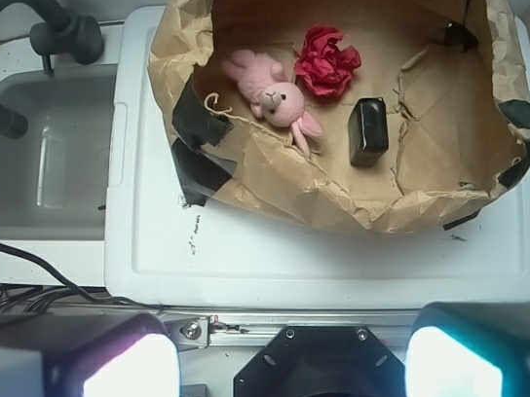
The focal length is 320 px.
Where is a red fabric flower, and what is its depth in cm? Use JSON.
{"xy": [325, 68], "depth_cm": 27.5}
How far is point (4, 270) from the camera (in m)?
0.310
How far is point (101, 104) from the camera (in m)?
0.321
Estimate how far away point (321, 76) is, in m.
0.280
